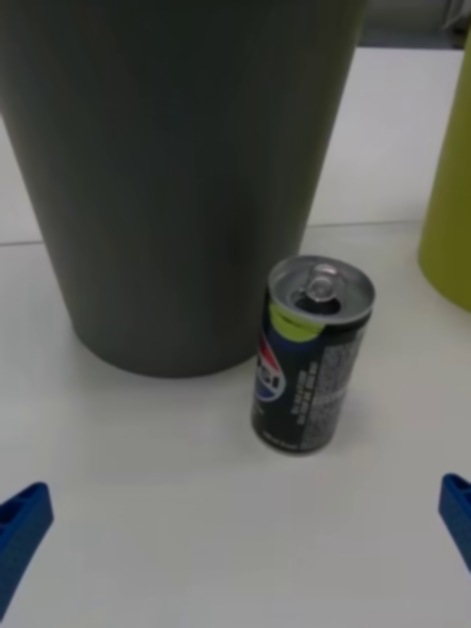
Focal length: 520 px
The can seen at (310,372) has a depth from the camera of 251 mm.
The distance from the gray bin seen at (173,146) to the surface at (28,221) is 298 mm.
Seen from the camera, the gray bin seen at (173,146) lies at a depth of 227 mm.
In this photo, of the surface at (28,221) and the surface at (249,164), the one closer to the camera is the surface at (249,164).
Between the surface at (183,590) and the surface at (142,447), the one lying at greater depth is the surface at (142,447).
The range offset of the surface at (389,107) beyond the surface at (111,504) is 493 mm.
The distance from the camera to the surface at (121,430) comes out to 307 mm.
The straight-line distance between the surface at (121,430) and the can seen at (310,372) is 125 mm.
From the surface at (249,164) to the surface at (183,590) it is 202 mm.
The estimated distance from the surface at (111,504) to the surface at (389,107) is 696 mm.
